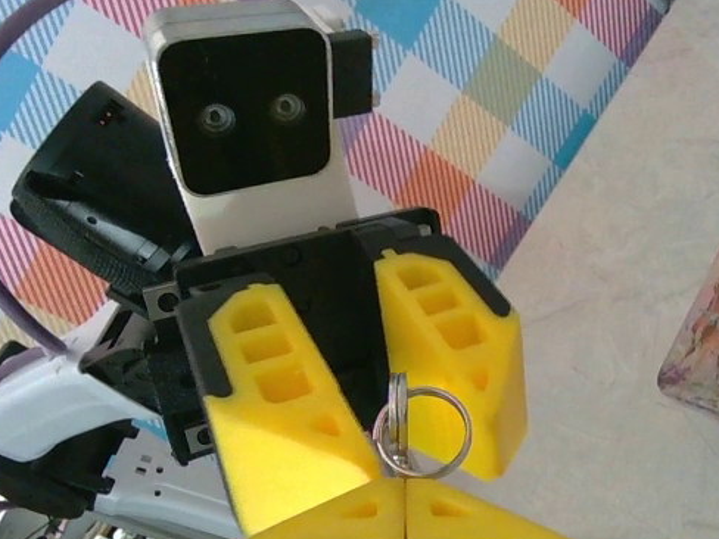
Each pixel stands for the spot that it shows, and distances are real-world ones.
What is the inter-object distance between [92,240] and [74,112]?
51mm

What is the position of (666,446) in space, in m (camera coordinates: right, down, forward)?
(0.239, 0.138, 0.428)

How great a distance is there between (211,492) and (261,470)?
1.343 ft

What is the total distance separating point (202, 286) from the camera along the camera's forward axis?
162 millimetres

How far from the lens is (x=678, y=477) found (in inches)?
16.02

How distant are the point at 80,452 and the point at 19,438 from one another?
63 mm

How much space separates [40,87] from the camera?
0.687 meters

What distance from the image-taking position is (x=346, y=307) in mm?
178

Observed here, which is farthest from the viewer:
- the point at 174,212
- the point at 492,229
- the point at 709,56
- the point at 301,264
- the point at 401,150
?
the point at 492,229

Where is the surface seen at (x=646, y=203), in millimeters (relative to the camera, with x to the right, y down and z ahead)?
(301, -69, 591)

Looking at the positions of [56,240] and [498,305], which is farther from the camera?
[56,240]

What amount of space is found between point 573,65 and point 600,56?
0.145ft

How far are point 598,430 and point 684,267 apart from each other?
16.6 centimetres

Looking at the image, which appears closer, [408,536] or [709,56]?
[408,536]

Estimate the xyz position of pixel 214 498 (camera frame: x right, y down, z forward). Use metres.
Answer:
(-0.120, 0.191, 0.481)

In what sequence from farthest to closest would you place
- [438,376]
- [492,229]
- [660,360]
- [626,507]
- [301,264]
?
[492,229] > [660,360] > [626,507] > [301,264] > [438,376]

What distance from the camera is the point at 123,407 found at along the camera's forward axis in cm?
32.6

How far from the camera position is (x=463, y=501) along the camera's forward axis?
0.261 ft

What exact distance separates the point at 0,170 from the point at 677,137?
29.93 inches

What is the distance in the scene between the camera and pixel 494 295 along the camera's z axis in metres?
0.144

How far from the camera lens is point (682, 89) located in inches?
24.94

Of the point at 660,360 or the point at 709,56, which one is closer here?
the point at 660,360

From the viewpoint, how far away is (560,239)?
698mm
